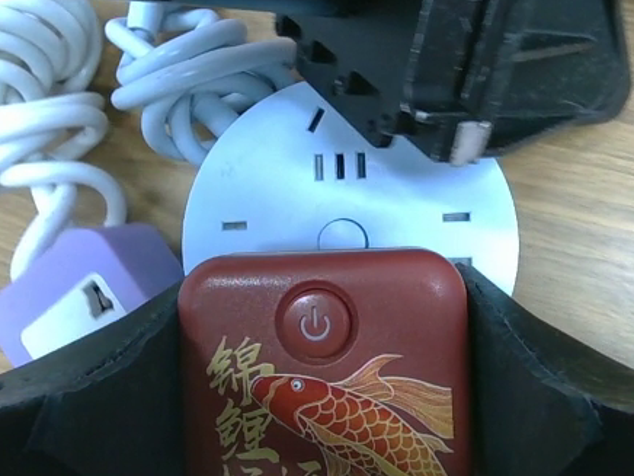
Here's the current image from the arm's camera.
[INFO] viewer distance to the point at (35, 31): 0.178 metres.
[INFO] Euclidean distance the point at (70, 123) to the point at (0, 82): 0.022 metres.
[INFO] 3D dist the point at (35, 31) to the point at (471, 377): 0.161 metres.
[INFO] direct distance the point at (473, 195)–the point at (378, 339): 0.062 metres.
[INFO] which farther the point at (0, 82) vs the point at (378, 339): The point at (0, 82).
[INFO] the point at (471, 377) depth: 0.124 metres.
